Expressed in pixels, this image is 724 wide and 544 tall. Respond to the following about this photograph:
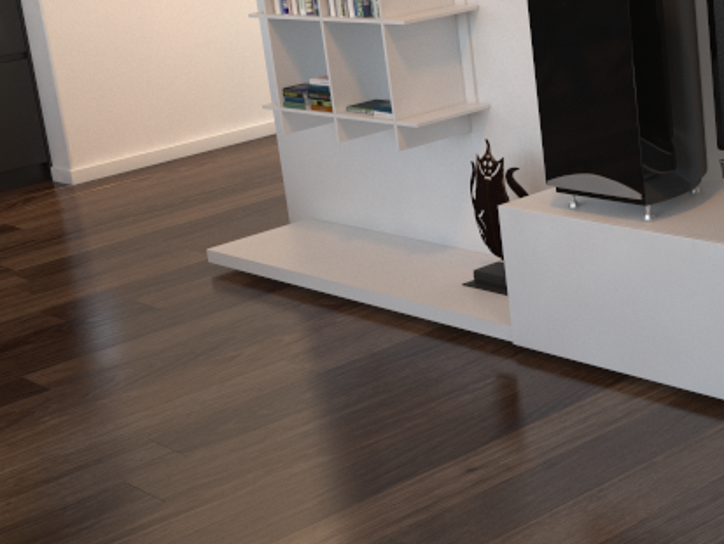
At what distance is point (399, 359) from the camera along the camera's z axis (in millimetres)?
3353

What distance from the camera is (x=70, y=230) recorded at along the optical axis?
4930 mm

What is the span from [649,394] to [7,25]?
130 inches

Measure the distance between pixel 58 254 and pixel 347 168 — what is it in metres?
0.96

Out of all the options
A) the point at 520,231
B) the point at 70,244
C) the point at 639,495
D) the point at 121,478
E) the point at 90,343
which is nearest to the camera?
the point at 639,495

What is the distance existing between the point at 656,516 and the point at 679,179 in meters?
0.75

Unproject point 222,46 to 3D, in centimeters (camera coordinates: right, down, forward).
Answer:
(-51, -84, 587)

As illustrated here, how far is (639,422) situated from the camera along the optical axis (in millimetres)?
2830

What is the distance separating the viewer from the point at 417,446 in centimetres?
288

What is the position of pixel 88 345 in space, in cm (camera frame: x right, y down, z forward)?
(-64, 17, 376)

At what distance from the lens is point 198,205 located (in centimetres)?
503

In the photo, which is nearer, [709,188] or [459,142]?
[709,188]

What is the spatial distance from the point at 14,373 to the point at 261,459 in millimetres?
926

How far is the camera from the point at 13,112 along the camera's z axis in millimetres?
5586

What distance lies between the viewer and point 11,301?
4221mm

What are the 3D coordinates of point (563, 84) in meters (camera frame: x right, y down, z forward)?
(0.39, -0.36, 2.98)

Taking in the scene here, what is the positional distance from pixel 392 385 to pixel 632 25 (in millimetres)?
907

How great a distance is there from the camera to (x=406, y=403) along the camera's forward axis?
310cm

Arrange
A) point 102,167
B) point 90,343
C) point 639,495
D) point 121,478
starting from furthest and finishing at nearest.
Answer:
point 102,167, point 90,343, point 121,478, point 639,495

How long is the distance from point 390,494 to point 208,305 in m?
1.36

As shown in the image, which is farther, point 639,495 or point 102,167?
point 102,167

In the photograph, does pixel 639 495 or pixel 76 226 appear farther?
pixel 76 226

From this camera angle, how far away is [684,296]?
9.27ft
